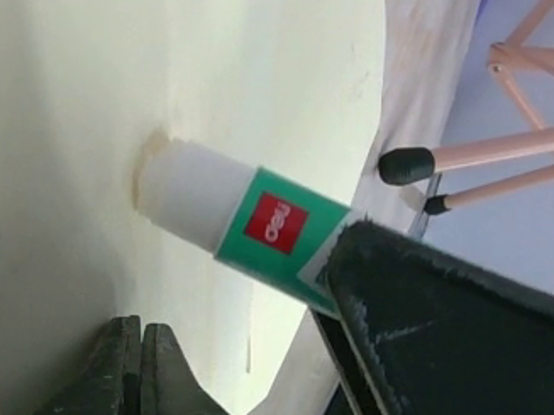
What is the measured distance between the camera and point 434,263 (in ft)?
0.408

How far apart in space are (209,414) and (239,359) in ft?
0.519

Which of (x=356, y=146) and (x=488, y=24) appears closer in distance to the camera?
(x=356, y=146)

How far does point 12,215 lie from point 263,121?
0.344 feet

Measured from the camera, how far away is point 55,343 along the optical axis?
12.4 centimetres

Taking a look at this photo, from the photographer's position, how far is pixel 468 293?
0.124 m

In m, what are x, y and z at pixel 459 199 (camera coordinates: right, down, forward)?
(0.177, -0.007, 0.780)

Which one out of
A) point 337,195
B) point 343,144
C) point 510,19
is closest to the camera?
point 343,144

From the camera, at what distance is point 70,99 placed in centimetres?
10.7

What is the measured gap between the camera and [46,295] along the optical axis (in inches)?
4.60

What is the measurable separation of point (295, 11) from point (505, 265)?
2.354 ft

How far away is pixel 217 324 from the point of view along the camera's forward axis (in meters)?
0.212

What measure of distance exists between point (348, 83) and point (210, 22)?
5.29 inches

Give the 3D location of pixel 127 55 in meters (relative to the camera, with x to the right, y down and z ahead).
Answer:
(-0.025, -0.025, 0.119)

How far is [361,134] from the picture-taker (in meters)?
0.330

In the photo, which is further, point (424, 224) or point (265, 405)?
point (424, 224)

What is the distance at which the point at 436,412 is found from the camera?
0.392ft

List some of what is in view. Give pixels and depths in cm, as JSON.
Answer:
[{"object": "envelope", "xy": [83, 61], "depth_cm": 10.8}]
